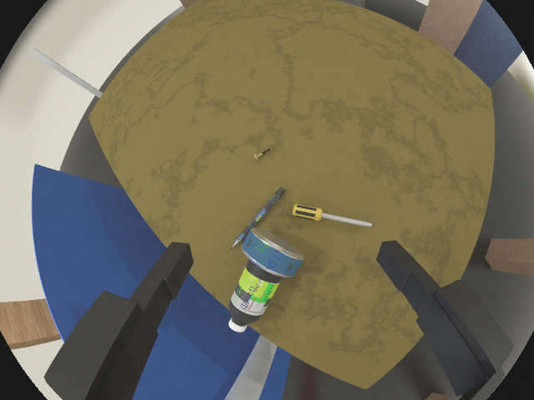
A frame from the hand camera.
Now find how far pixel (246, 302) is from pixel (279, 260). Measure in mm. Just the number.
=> 90
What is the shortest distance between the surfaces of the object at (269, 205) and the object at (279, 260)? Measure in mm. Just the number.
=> 19
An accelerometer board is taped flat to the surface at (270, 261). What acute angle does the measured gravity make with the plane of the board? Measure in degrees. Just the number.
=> 80
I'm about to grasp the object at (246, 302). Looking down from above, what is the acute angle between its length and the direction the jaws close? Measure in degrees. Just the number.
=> 66
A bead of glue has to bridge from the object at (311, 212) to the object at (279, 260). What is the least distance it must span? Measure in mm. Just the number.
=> 41
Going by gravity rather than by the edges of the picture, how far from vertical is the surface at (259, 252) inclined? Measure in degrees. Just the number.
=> 77
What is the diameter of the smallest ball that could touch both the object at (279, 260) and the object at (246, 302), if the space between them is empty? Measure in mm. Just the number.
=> 5
